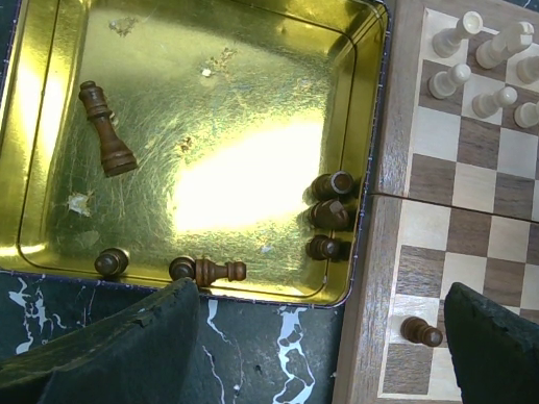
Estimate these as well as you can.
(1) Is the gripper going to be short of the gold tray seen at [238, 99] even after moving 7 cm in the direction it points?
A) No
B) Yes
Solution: B
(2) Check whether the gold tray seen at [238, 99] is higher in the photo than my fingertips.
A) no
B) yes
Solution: B
